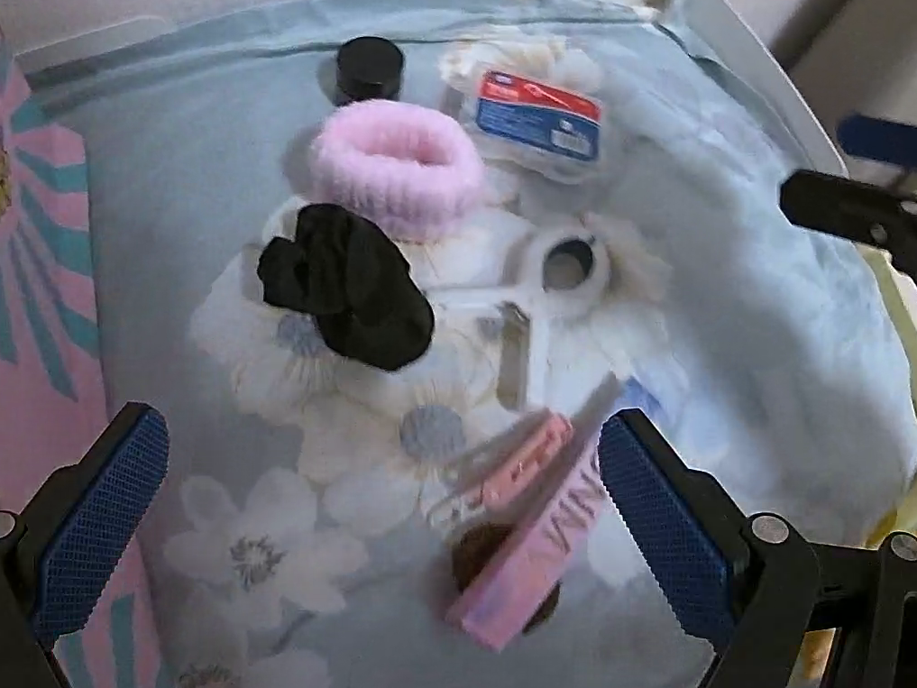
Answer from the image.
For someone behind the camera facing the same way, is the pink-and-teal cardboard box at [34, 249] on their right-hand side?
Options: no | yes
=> no
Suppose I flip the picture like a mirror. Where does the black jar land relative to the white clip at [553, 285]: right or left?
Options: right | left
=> right
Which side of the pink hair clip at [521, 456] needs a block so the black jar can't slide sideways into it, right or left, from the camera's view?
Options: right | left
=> left
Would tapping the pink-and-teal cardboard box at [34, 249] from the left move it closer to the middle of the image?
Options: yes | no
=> yes
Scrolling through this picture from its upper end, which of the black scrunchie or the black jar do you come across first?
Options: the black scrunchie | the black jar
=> the black jar
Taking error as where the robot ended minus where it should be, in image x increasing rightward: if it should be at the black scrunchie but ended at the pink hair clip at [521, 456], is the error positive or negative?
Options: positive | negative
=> positive
